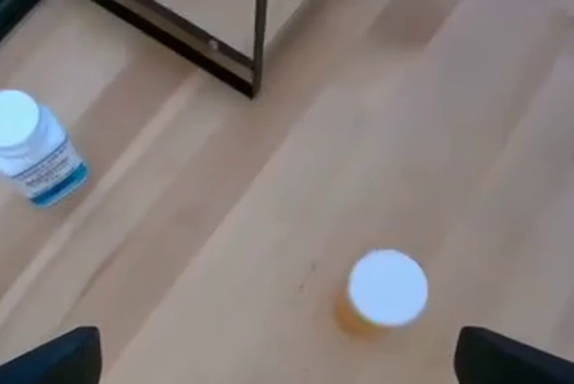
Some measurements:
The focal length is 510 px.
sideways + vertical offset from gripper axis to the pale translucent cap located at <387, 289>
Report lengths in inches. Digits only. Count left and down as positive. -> [-3.1, 2.2]
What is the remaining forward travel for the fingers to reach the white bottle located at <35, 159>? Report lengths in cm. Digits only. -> 22.9
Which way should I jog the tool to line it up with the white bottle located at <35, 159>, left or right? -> left
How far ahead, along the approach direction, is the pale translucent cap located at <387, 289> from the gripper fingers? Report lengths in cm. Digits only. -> 17.4
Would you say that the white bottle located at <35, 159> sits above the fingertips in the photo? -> yes
